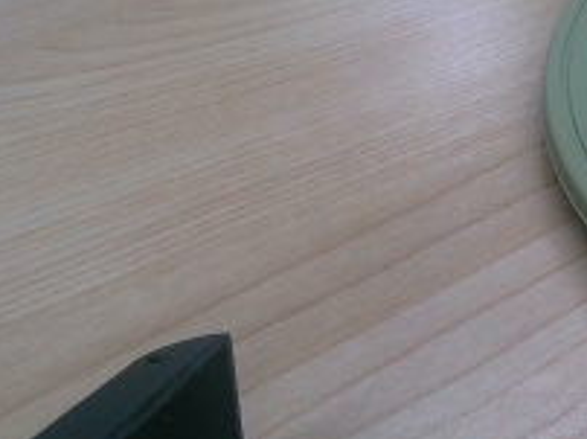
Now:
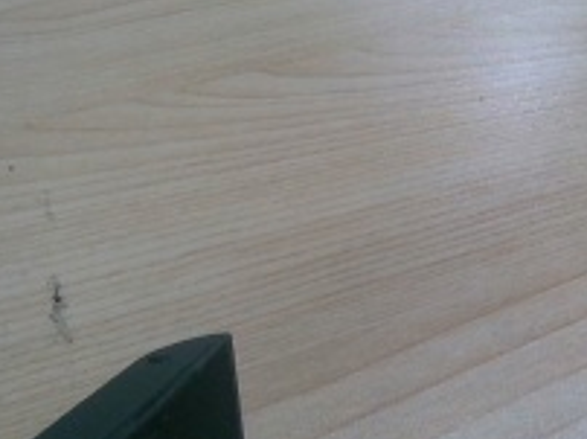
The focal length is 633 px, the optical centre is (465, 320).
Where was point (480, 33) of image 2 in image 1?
[191, 12]
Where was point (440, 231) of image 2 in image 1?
[98, 255]
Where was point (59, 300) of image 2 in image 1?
out of view
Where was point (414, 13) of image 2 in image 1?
out of view
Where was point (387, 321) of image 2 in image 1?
[14, 373]
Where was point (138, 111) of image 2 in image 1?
out of view
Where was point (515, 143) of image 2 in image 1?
[207, 138]
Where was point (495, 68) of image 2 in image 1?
[200, 51]
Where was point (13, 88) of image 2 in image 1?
out of view
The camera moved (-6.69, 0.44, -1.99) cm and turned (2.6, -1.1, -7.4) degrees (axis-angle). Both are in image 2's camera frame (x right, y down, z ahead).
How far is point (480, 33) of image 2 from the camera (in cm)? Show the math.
Same point in image 1: (191, 12)
Lens distortion: small
Corrected for the turn = (191, 12) rotated by (-2.6, 1.1, 7.4) degrees = (250, 18)
Shift in x = 250 − 480 = -230 px
Pixels from centre = 250 − 465 = -215 px
Depth = (focal length × move right − pixels from centre × move ahead) ÷ shift = (633 × (-6.69) − (-215) × (-1.99)) ÷ (-230) = (-4234.77 − 427.85) ÷ (-230) = -4662.62 ÷ (-230) = 20.3 cm
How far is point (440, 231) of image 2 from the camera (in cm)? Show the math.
Same point in image 1: (98, 255)
Lens distortion: small
Corrected for the turn = (98, 255) rotated by (-2.6, 1.1, 7.4) degrees = (125, 239)
Shift in x = 125 − 440 = -315 px
Pixels from centre = 125 − 465 = -340 px
Depth = (focal length × move right − pixels from centre × move ahead) ÷ shift = (633 × (-6.69) − (-340) × (-1.99)) ÷ (-315) = (-4234.77 − 676.6) ÷ (-315) = -4911.37 ÷ (-315) = 15.6 cm
